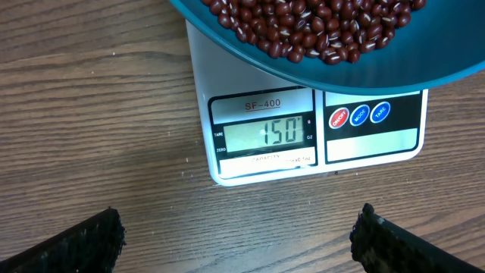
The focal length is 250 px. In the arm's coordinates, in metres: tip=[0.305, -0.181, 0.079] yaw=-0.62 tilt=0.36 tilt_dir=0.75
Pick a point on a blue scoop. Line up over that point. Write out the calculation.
Blue scoop: pixel (433, 54)
Going straight down, the gripper lands at: (233, 176)
Gap right in the image: about 0.078 m
Gap up in the image: about 0.068 m
Image right, in the arm's axes = (cos(yaw), sin(yaw)) = (cos(-0.62), sin(-0.62)) = (0.814, -0.581)
Image up, in the arm's axes = (-sin(yaw), cos(yaw)) = (0.581, 0.814)
Move = gap right * image right + gap up * image up = 0.078 * (0.814, -0.581) + 0.068 * (0.581, 0.814) = (0.103, 0.010) m
Goal = tip + move = (0.305, -0.181) + (0.103, 0.010) = (0.408, -0.171) m
Length of the move = sqrt(0.103^2 + 0.010^2) = 0.103 m
Lined up to begin with (within 0.02 m)? 0.103 >= 0.02, so no
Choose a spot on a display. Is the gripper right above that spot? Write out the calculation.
Display: pixel (265, 133)
Going straight down, the gripper lands at: (233, 176)
Gap right in the image: about 0.021 m
Gap up in the image: about 0.030 m
Image right, in the arm's axes = (cos(yaw), sin(yaw)) = (cos(-0.62), sin(-0.62)) = (0.814, -0.581)
Image up, in the arm's axes = (-sin(yaw), cos(yaw)) = (0.581, 0.814)
Move = gap right * image right + gap up * image up = 0.021 * (0.814, -0.581) + 0.030 * (0.581, 0.814) = (0.035, 0.012) m
Goal = tip + move = (0.305, -0.181) + (0.035, 0.012) = (0.340, -0.169) m
Length of the move = sqrt(0.035^2 + 0.012^2) = 0.037 m
Lined up (within 0.02 m)? 0.037 >= 0.02, so no
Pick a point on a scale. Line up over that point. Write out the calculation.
Scale: pixel (286, 130)
Going straight down, the gripper lands at: (233, 176)
Gap right in the image: about 0.035 m
Gap up in the image: about 0.032 m
Image right, in the arm's axes = (cos(yaw), sin(yaw)) = (cos(-0.62), sin(-0.62)) = (0.814, -0.581)
Image up, in the arm's axes = (-sin(yaw), cos(yaw)) = (0.581, 0.814)
Move = gap right * image right + gap up * image up = 0.035 * (0.814, -0.581) + 0.032 * (0.581, 0.814) = (0.047, 0.006) m
Goal = tip + move = (0.305, -0.181) + (0.047, 0.006) = (0.352, -0.175) m
Length of the move = sqrt(0.047^2 + 0.006^2) = 0.047 m
Lined up to begin with (within 0.02 m)? 0.047 >= 0.02, so no
